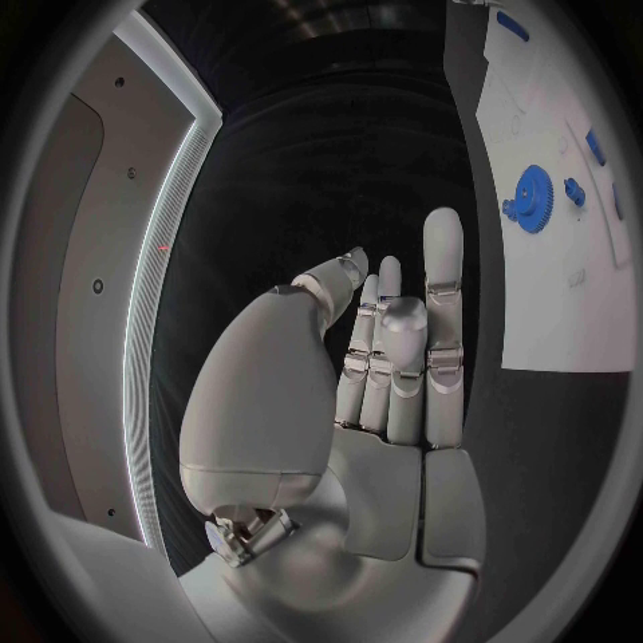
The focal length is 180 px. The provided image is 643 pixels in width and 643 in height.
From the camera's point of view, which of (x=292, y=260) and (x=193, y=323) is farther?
(x=193, y=323)

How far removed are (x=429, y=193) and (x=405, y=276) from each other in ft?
0.917

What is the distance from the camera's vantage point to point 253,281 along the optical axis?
729 mm

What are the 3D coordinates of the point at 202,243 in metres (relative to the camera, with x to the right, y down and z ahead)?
(-0.725, -0.382, 0.913)

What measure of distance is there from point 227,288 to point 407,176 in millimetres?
857

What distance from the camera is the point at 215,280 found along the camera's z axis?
0.825 m

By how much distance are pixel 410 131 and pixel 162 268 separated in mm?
1709

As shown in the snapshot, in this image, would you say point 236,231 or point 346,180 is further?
point 236,231

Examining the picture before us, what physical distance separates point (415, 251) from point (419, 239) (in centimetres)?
3.9

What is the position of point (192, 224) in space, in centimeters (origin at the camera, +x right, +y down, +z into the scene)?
(-91.5, -54.7, 100.2)

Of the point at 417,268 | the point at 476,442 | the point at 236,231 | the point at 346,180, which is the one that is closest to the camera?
the point at 476,442

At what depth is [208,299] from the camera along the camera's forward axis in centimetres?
82.9

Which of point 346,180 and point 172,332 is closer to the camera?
point 346,180

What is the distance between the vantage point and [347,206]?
0.627m

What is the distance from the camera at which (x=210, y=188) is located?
97.8 centimetres

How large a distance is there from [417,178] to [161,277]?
168.2cm

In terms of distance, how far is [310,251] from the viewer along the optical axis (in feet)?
2.150

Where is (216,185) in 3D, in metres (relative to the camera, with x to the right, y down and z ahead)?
(-0.715, -0.729, 0.957)

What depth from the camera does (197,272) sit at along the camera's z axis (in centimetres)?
89.5

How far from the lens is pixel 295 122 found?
2.579ft

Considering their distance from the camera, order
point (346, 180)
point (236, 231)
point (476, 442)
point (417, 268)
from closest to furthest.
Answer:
point (476, 442)
point (417, 268)
point (346, 180)
point (236, 231)

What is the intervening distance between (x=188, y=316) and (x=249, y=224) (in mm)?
561

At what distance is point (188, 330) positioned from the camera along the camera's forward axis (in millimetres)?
871
